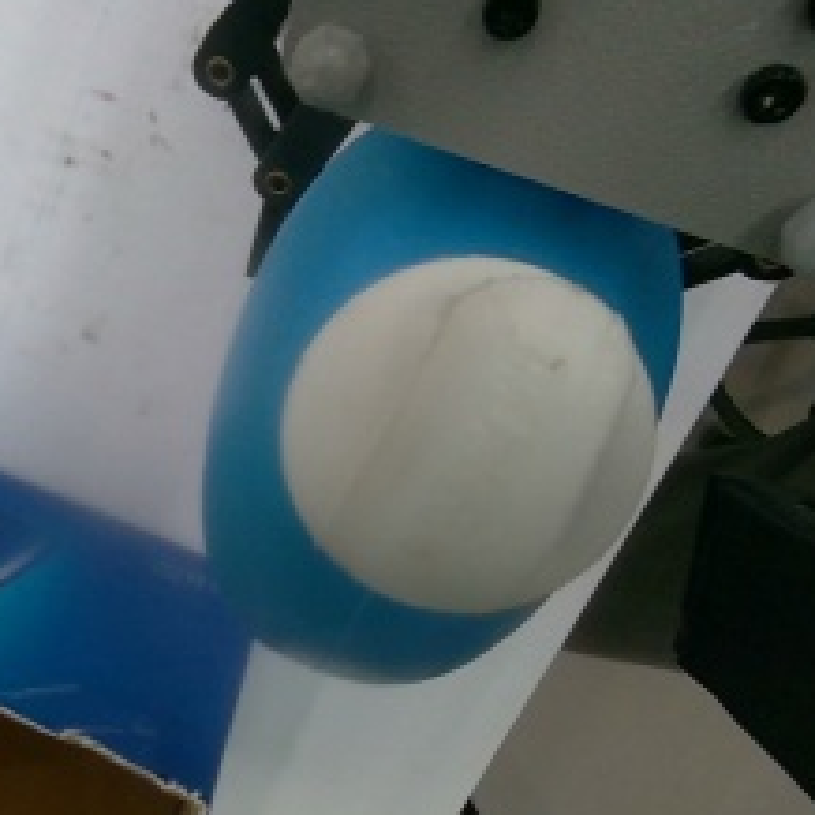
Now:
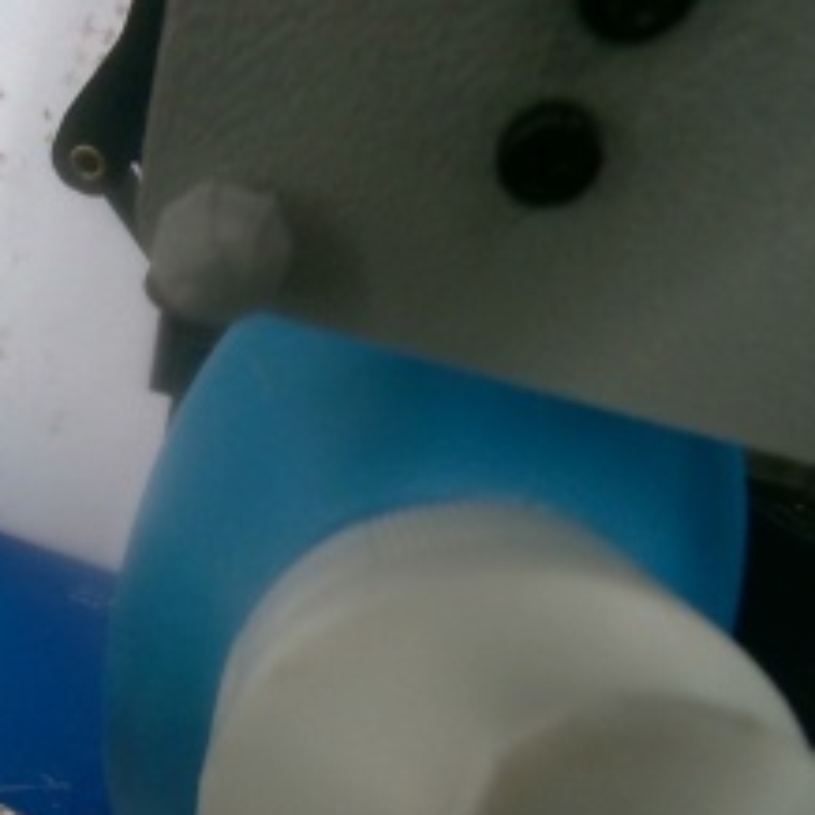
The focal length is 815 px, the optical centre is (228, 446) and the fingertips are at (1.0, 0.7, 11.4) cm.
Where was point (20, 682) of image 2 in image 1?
[109, 640]
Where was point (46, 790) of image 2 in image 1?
[136, 735]
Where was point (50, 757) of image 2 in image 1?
[138, 707]
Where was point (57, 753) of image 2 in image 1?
[144, 704]
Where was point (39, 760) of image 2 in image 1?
[128, 709]
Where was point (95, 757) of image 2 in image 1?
[178, 711]
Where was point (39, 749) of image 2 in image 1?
[127, 699]
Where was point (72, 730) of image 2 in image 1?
[157, 687]
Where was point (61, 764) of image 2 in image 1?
[148, 714]
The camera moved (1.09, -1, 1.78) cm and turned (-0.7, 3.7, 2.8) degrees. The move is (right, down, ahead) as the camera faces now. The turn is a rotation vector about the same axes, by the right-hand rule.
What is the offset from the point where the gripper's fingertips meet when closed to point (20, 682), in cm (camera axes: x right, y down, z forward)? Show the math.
Same point in image 1: (109, 640)
Lens distortion: small
With the camera's turn undone = (109, 640) rotated by (0.7, -3.7, -2.8) degrees = (65, 639)
Parallax in x = 65 − 20 = 45 px
Pixels from centre = 65 − 228 = -163 px
Depth = (focal length × move right − pixels from centre × move ahead) / parallax = (815 × 1.09 − (-163) × 1.78) / 45 = (888.35 − (-290.14)) / 45 = 1178.49 / 45 = 26.2 cm
Right of the camera = (x − centre x) × depth / focal length = (20 − 228) × 26.2 / 815 = -6.7 cm
Down from the camera = (y − centre y) × depth / focal length = (682 − 446) × 26.2 / 815 = 7.6 cm
Offset = (right, down, depth) − fingertips = (-6.7, 7.6, 26.2) − (1.0, 0.7, 11.4) = (-7.7, 6.9, 14.8) cm
Between the fingers? no
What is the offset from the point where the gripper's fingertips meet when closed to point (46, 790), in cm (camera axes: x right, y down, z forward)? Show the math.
Same point in image 1: (136, 735)
Lens distortion: small
With the camera's turn undone = (136, 735) rotated by (0.7, -3.7, -2.8) degrees = (97, 732)
Parallax in y = 732 − 790 = -58 px
Pixels from centre = 732 − 446 = 286 px
Depth = (focal length × move down − pixels from centre × move ahead) / parallax = (815 × (-1) − 286 × 1.78) / (-58) = (-815 − 509.08) / (-58) = -1324.08 / (-58) = 22.8 cm
Right of the camera = (x − centre x) × depth / focal length = (46 − 228) × 22.8 / 815 = -5.1 cm
Down from the camera = (y − centre y) × depth / focal length = (790 − 446) × 22.8 / 815 = 9.6 cm
Offset = (right, down, depth) − fingertips = (-5.1, 9.6, 22.8) − (1.0, 0.7, 11.4) = (-6.1, 8.9, 11.4) cm
Between the fingers? no
